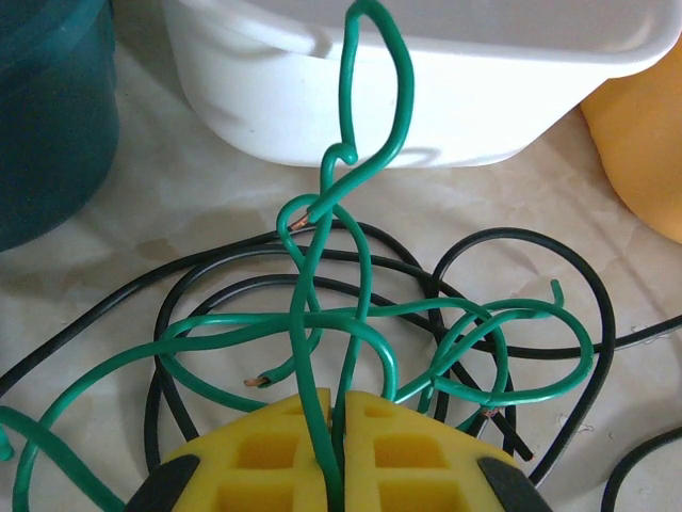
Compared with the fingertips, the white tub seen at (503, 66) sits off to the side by 0.039 meters to the right.
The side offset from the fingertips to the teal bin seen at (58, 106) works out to 0.058 meters to the left.
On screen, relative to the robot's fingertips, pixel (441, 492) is lower.
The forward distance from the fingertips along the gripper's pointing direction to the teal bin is 0.021 meters.
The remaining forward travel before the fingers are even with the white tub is 0.038 meters.
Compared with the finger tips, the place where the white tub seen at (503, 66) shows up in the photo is higher.
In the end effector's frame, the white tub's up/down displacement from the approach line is 0.070 meters up.
